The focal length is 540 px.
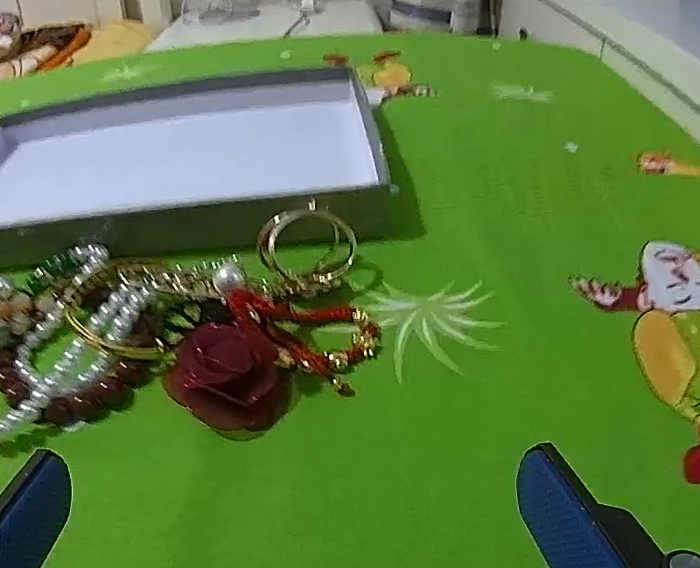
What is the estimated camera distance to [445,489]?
17.4 centimetres

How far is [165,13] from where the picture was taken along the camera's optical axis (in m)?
1.267

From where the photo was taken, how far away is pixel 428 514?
16.7 centimetres

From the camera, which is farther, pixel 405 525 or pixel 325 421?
pixel 325 421

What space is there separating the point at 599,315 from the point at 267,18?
1179 mm

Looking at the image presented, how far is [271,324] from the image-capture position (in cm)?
21.5

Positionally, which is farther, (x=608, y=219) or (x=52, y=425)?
(x=608, y=219)

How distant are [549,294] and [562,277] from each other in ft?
0.051

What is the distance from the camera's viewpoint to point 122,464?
0.178 meters

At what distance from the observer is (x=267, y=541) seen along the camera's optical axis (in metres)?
0.160

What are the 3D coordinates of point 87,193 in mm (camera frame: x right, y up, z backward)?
(-164, 59, -311)

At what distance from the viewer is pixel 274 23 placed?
1.131m

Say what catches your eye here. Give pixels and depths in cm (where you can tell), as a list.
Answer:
- red-and-gold cord [318,331]
- red rose [231,379]: 18.6 cm

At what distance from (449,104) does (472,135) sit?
54 mm

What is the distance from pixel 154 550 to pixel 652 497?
178mm

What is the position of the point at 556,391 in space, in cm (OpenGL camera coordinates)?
(8.4, -4.2, -20.3)

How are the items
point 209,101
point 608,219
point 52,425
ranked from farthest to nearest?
1. point 209,101
2. point 608,219
3. point 52,425

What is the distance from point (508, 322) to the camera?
0.230 m
